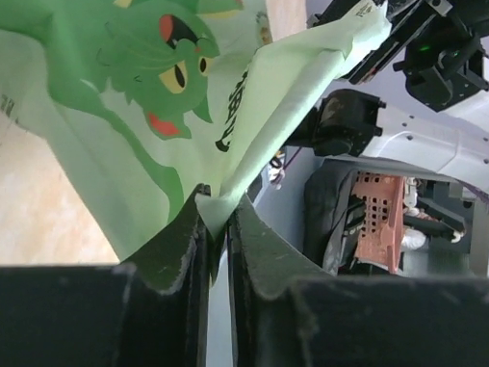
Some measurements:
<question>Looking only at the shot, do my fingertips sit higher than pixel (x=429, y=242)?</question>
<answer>yes</answer>
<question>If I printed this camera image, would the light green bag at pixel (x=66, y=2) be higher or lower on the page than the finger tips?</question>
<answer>higher</answer>
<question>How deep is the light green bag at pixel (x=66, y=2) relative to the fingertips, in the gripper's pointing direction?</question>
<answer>roughly 10.1 centimeters</answer>
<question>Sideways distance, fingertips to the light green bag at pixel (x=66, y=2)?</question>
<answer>left by 7.5 centimeters</answer>
